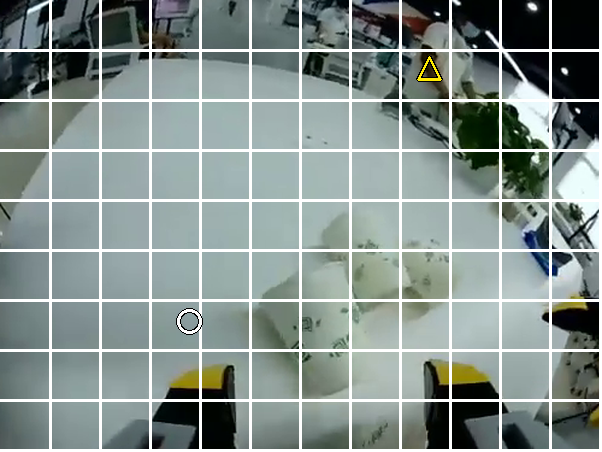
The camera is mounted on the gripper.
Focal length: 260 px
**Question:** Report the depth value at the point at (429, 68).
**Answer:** 1160 millimetres

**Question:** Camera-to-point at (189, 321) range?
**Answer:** 181 millimetres

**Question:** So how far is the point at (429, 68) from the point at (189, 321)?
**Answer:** 1644 millimetres

